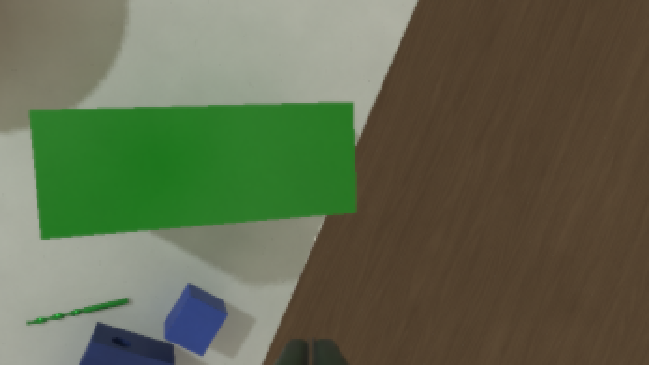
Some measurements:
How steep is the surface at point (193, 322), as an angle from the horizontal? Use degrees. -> ~0°
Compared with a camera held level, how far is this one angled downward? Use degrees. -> ~72°
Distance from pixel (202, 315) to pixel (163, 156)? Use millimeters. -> ~170 mm
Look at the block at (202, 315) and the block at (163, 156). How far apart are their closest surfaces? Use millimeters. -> ~74 mm
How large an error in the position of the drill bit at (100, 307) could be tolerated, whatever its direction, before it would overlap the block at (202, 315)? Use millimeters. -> ~31 mm
